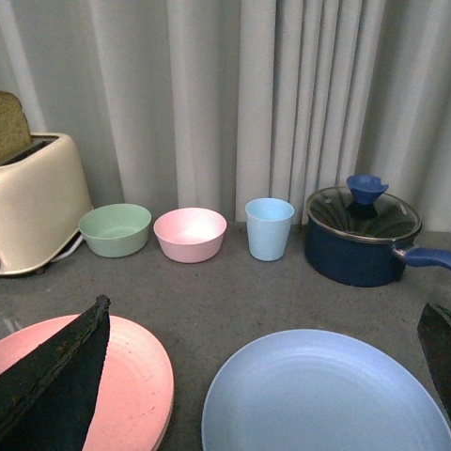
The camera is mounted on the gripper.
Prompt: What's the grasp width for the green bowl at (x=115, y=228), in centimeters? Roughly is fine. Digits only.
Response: 11

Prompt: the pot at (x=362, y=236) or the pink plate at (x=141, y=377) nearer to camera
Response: pink plate

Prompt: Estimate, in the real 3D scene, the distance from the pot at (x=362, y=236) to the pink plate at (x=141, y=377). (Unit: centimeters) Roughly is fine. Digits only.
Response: 33

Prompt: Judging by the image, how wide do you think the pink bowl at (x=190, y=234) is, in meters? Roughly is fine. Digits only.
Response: 0.11

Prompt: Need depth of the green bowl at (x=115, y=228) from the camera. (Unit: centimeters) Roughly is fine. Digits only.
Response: 66

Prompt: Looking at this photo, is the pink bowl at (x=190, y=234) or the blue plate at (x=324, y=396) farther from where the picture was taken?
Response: pink bowl

